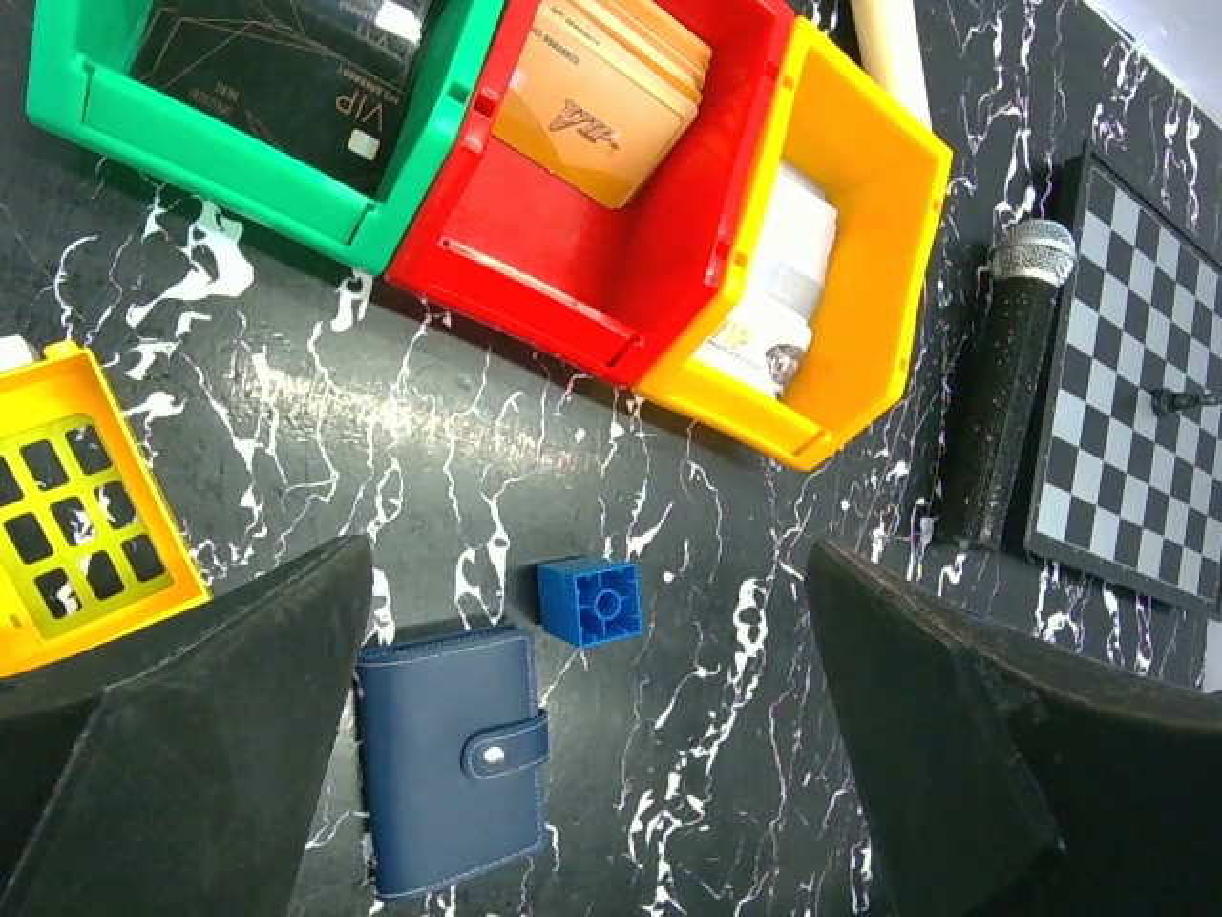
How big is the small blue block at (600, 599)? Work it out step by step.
Real size: about 4.7 cm
Edges: (541, 607), (641, 595)
Size in pixels = sqrt((641 - 541)^2 + (607 - 595)^2) = 101 px
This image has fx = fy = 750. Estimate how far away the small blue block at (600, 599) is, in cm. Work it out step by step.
Depth = focal length * real size / size in pixels = 750 * 4.7 / 101 = 34.9 cm
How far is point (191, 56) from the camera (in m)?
0.274
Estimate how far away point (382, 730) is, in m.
0.307
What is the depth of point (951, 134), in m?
0.512
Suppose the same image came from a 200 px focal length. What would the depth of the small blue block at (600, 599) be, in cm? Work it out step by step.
Depth = focal length * real size / size in pixels = 200 * 4.7 / 101 = 9.3 cm
